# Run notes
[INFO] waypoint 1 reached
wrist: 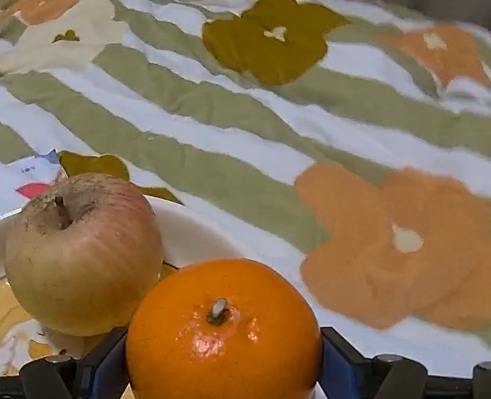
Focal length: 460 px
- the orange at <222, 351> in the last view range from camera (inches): 4.3
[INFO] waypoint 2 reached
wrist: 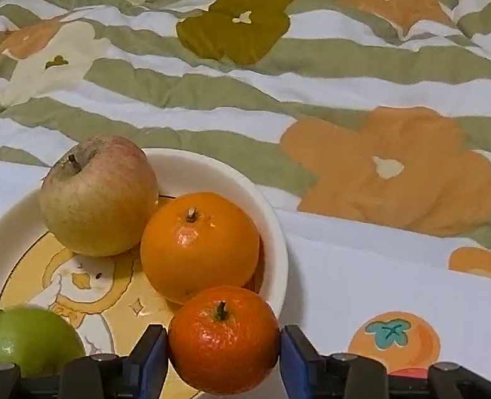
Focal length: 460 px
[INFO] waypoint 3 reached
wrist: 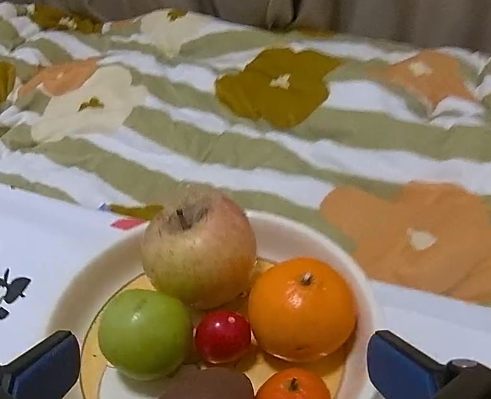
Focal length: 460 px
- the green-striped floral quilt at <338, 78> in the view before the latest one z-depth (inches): 26.9
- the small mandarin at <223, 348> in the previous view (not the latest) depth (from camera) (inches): 5.0
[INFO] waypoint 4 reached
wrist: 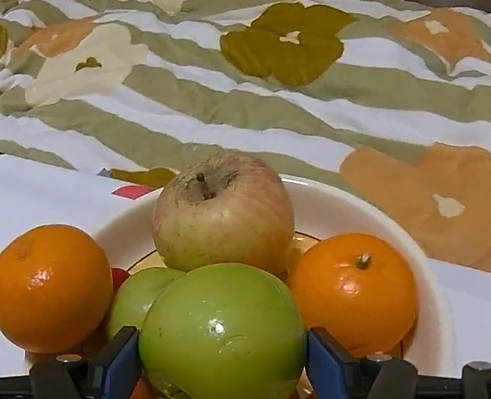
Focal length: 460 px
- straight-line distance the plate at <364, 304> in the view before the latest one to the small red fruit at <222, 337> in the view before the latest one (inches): 3.3
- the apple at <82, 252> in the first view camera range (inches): 6.8
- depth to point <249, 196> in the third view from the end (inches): 10.4
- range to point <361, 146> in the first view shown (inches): 23.9
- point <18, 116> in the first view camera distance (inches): 26.4
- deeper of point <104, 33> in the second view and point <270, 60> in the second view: point <104, 33> in the second view
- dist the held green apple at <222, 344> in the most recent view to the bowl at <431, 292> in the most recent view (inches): 5.1
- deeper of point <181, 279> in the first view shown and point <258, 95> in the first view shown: point <258, 95> in the first view shown
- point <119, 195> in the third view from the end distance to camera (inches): 9.6
